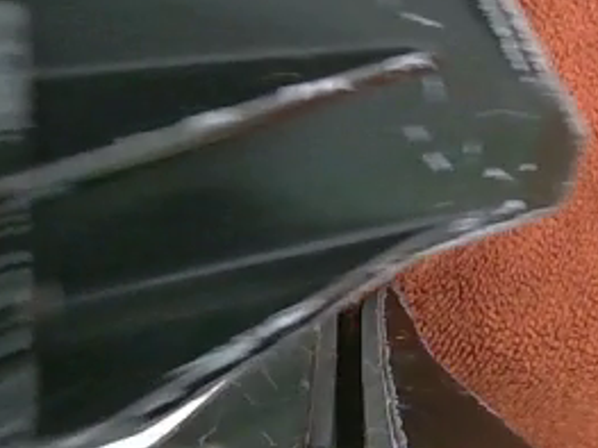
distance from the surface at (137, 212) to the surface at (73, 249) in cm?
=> Around 0.6 cm.
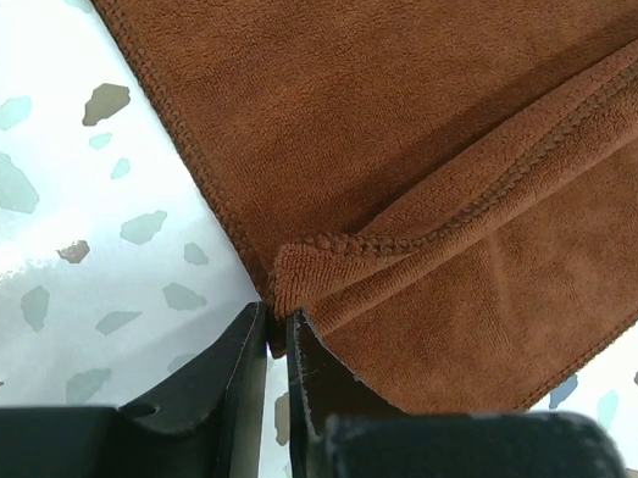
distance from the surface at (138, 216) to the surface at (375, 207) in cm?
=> Around 8.8 cm.
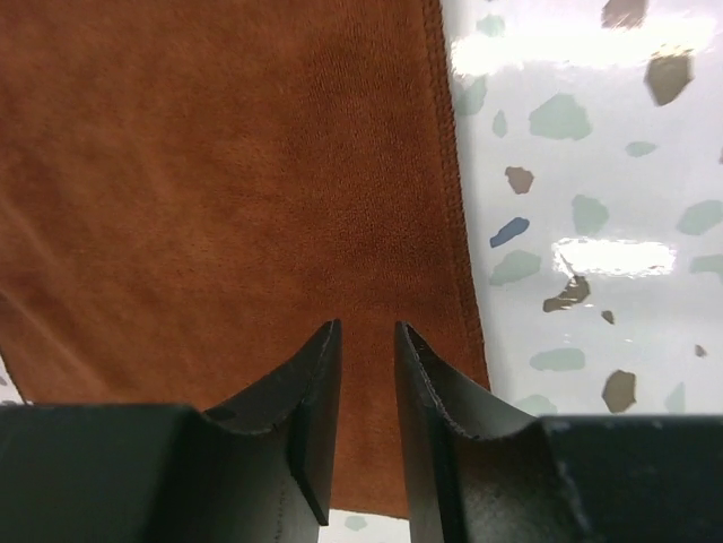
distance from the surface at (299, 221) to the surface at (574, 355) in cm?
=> Around 12.5 cm.
